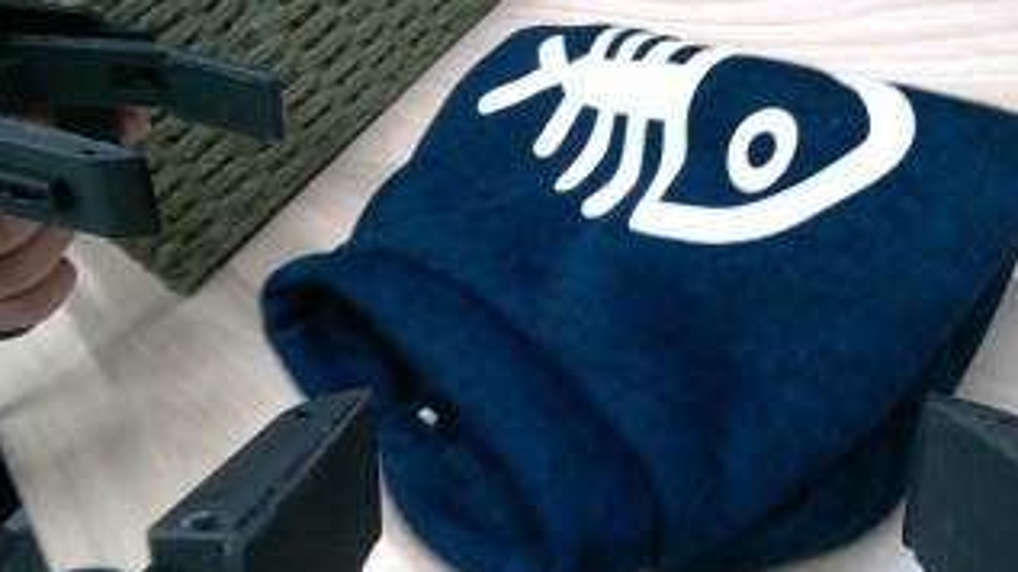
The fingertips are 81 mm off the table.
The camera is 174 mm above the table.
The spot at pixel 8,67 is 128 mm above the table.
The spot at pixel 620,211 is 41 mm above the table.
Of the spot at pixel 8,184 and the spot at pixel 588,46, the spot at pixel 8,184 is higher.
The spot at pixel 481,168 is 42 mm above the table.
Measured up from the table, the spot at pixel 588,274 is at 47 mm.
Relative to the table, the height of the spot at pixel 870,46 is 0 mm.
